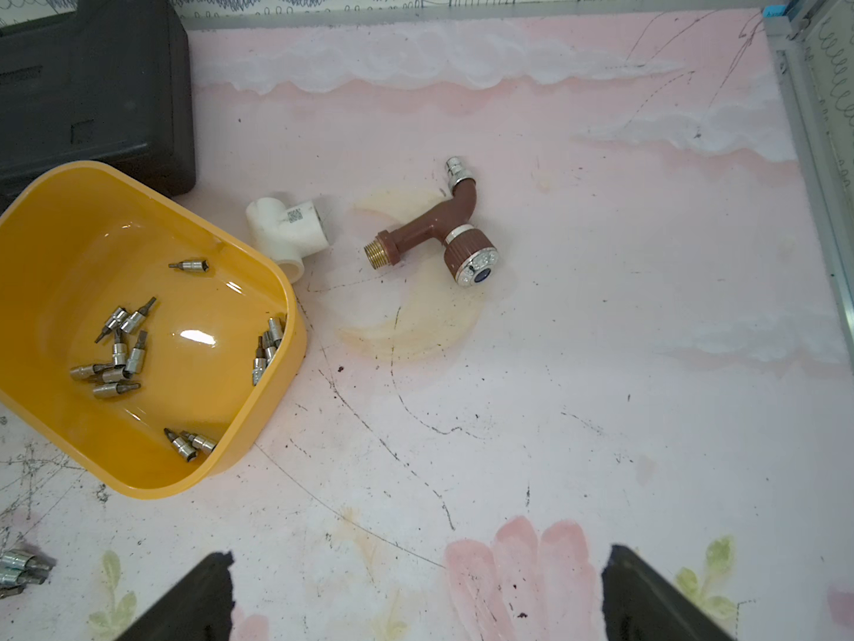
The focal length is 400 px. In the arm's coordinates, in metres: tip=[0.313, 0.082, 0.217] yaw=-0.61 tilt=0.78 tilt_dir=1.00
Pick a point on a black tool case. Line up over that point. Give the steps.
Black tool case: at (32, 104)
Where the gripper would land: (425, 513)
Offset right in the picture: about -0.319 m
Offset up in the picture: about 0.287 m
Picture right, in the arm's axes = (cos(yaw), sin(yaw)) = (cos(-0.61), sin(-0.61)) = (0.820, -0.573)
Picture up, in the arm's axes = (-sin(yaw), cos(yaw)) = (0.573, 0.820)
Move = offset right * picture right + offset up * picture up = -0.319 * (0.820, -0.573) + 0.287 * (0.573, 0.820) = (-0.097, 0.418) m
New position = tip + move = (0.313, 0.082) + (-0.097, 0.418) = (0.216, 0.500) m
Length of the move = sqrt((-0.097)^2 + 0.418^2) = 0.429 m
Lined up to begin with (within 0.02 m)? 0.429 >= 0.02, so no
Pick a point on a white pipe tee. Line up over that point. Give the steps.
White pipe tee: at (288, 231)
Where the gripper would land: (425, 513)
Offset right in the picture: about -0.107 m
Offset up in the picture: about 0.193 m
Picture right, in the arm's axes = (cos(yaw), sin(yaw)) = (cos(-0.61), sin(-0.61)) = (0.820, -0.573)
Picture up, in the arm's axes = (-sin(yaw), cos(yaw)) = (0.573, 0.820)
Move = offset right * picture right + offset up * picture up = -0.107 * (0.820, -0.573) + 0.193 * (0.573, 0.820) = (0.023, 0.220) m
New position = tip + move = (0.313, 0.082) + (0.023, 0.220) = (0.336, 0.302) m
Length of the move = sqrt(0.023^2 + 0.220^2) = 0.221 m
Lined up to begin with (within 0.02 m)? 0.221 >= 0.02, so no
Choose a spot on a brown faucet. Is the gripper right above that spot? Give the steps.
Brown faucet: at (437, 230)
Where the gripper would land: (425, 513)
Offset right in the picture: about 0.010 m
Offset up in the picture: about 0.201 m
Picture right, in the arm's axes = (cos(yaw), sin(yaw)) = (cos(-0.61), sin(-0.61)) = (0.820, -0.573)
Picture up, in the arm's axes = (-sin(yaw), cos(yaw)) = (0.573, 0.820)
Move = offset right * picture right + offset up * picture up = 0.010 * (0.820, -0.573) + 0.201 * (0.573, 0.820) = (0.123, 0.159) m
New position = tip + move = (0.313, 0.082) + (0.123, 0.159) = (0.436, 0.241) m
Length of the move = sqrt(0.123^2 + 0.159^2) = 0.201 m
Lined up (within 0.02 m)? 0.201 >= 0.02, so no
